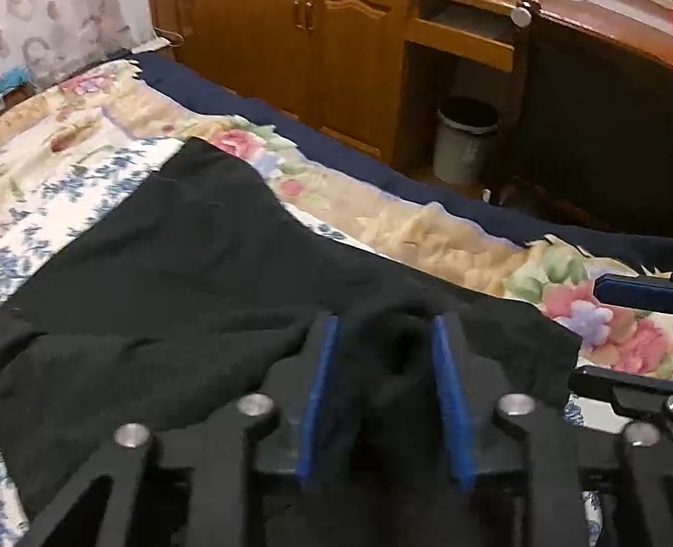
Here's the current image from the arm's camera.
Prompt: depth from camera for the surface at 128,437
A rough figure will do.
Response: 8 centimetres

Prompt: depth from camera for the surface at 263,164
A rough figure will do.
Response: 80 centimetres

Prompt: depth from camera for the surface at 356,184
A rough figure will do.
Response: 76 centimetres

Prompt: depth from camera for the surface at 504,456
A rough figure will do.
Response: 7 centimetres

Prompt: depth from camera for the surface at 263,197
A rough figure will do.
Response: 30 centimetres

